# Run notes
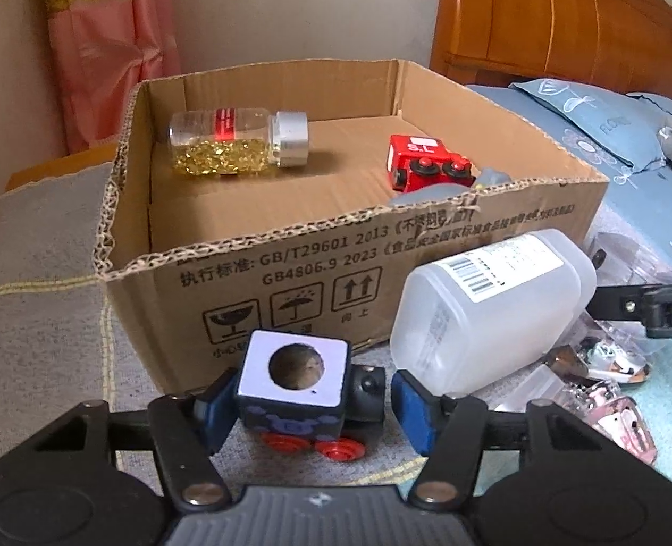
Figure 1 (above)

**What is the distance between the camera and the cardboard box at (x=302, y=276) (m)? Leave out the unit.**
0.133

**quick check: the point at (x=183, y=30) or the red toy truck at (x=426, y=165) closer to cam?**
red toy truck at (x=426, y=165)

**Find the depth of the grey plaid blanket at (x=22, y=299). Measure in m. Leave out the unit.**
0.180

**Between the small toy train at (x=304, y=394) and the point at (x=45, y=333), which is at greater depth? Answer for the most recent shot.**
point at (x=45, y=333)

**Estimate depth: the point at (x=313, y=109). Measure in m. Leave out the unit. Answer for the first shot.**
0.346

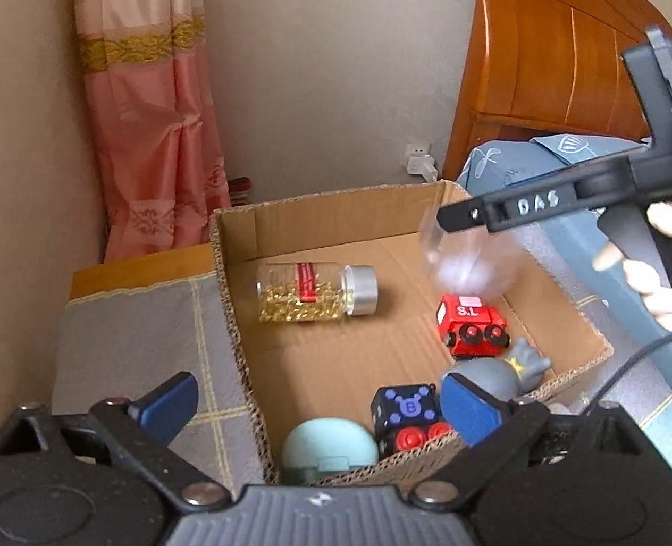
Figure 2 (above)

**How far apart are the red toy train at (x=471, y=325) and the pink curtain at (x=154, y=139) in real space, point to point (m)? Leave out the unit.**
0.600

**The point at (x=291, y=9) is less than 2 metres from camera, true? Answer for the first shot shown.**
yes

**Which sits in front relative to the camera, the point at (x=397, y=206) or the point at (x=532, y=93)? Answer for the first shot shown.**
point at (x=397, y=206)

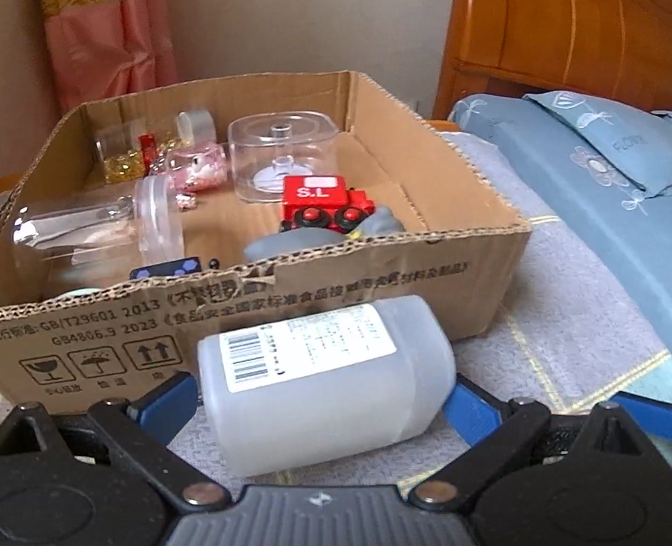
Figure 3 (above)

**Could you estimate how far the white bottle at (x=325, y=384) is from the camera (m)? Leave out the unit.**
0.120

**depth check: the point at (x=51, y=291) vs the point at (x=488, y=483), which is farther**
point at (x=51, y=291)

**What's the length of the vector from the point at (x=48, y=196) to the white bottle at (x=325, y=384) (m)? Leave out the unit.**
0.216

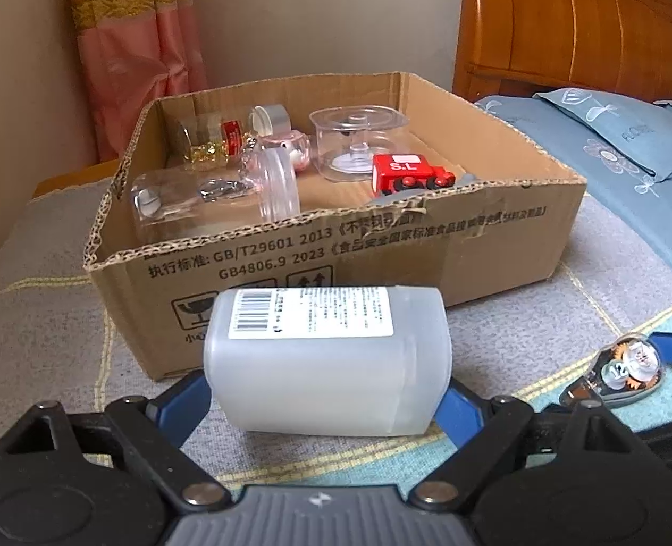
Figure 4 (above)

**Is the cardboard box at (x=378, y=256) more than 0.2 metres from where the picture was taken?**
no

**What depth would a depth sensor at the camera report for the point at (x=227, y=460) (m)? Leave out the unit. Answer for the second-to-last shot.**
0.117

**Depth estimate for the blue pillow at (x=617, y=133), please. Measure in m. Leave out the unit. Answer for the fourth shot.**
0.725

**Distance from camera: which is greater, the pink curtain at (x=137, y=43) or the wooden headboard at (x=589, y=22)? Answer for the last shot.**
wooden headboard

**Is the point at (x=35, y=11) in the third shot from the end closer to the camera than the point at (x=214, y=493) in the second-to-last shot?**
no

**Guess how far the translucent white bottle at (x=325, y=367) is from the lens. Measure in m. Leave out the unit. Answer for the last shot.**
0.119

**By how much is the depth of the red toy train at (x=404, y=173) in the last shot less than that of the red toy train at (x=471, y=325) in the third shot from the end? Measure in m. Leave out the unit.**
0.044

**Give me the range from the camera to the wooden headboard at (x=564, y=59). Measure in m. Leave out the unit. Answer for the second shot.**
0.907

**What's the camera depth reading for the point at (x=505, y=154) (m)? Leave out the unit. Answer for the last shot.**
0.252

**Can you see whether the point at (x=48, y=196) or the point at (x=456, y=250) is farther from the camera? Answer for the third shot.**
point at (x=48, y=196)

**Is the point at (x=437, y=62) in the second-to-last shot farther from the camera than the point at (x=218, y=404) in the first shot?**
yes

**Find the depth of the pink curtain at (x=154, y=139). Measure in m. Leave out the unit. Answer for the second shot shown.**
0.617

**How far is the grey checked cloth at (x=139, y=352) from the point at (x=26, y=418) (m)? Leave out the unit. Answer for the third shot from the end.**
0.236

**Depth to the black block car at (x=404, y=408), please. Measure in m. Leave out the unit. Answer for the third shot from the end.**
0.236

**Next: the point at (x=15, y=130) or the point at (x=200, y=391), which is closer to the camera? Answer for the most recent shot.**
point at (x=200, y=391)

